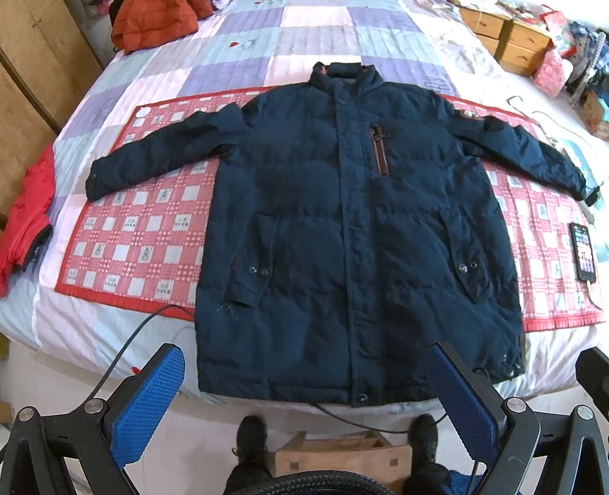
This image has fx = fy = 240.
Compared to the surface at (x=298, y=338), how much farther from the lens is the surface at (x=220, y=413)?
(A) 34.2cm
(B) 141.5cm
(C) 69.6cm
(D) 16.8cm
A
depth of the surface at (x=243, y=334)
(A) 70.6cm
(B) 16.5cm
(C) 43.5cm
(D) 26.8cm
C
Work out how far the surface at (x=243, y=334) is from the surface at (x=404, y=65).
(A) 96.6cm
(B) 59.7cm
A
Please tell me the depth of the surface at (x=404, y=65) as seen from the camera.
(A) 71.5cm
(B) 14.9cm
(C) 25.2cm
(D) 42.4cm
A
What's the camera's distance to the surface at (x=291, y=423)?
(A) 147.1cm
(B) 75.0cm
B
